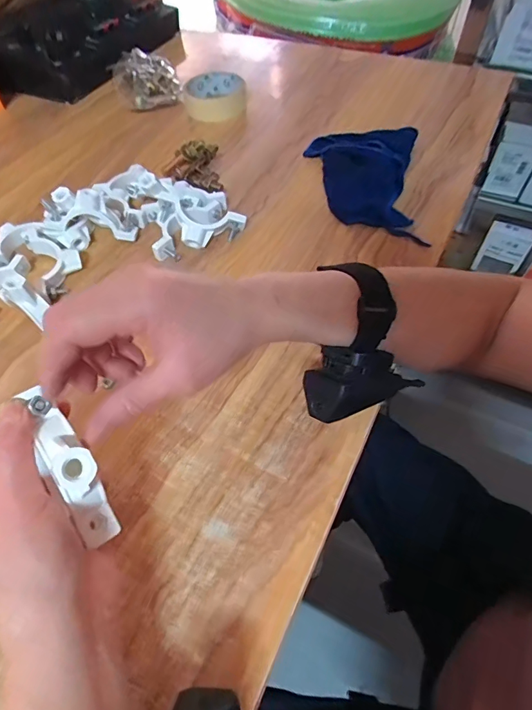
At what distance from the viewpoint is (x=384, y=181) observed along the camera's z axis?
1.426ft

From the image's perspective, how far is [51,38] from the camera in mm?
581

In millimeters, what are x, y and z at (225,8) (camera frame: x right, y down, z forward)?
(-85, -728, 852)

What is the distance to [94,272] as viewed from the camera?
1.327 feet

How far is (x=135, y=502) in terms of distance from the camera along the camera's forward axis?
28.5 centimetres

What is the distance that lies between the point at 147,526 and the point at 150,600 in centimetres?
4.1

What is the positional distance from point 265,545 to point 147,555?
0.072m

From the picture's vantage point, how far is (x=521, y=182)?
30.30 inches

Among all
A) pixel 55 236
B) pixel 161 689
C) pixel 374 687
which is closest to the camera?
pixel 161 689

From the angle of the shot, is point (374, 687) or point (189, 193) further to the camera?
point (374, 687)

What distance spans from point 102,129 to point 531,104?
0.778m

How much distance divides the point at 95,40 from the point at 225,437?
0.685 meters

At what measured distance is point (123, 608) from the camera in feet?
0.822

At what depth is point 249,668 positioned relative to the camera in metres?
0.237

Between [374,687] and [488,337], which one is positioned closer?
[488,337]

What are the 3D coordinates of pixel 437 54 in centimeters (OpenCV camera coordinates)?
(39.0, -68.8, 95.9)

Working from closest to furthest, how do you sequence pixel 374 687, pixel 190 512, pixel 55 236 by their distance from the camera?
1. pixel 190 512
2. pixel 55 236
3. pixel 374 687

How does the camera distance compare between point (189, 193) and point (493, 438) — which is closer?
point (189, 193)

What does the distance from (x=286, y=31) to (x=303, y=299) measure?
81.6 centimetres

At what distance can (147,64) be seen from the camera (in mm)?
604

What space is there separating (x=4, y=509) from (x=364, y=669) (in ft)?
2.878

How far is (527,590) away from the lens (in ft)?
1.300

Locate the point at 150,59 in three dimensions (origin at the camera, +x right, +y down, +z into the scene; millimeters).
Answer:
(-174, -444, 608)
